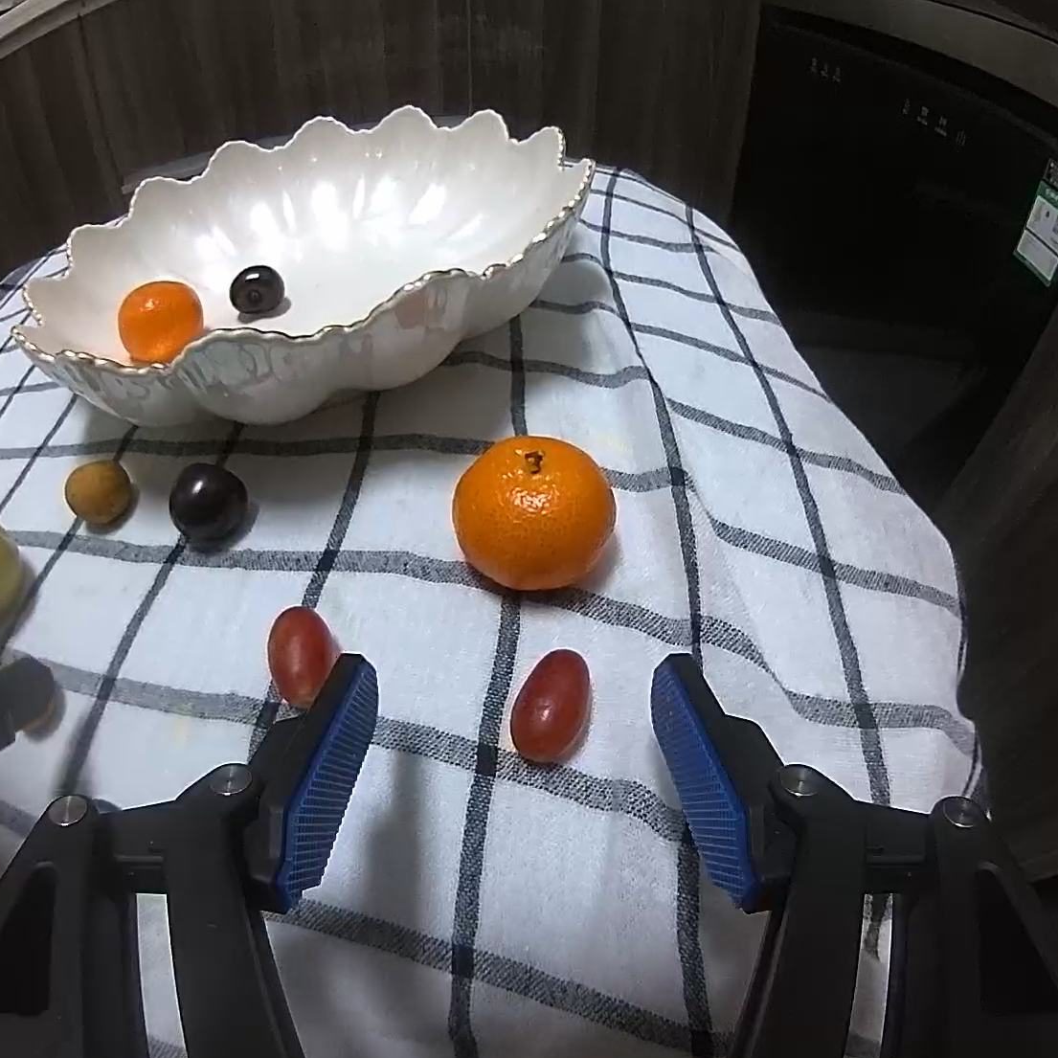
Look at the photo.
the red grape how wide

Approx. 1.9cm

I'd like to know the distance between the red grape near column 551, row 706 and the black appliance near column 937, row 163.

Approx. 52.5cm

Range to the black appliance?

Approx. 33.6cm

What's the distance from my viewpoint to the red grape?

Approx. 13.6cm

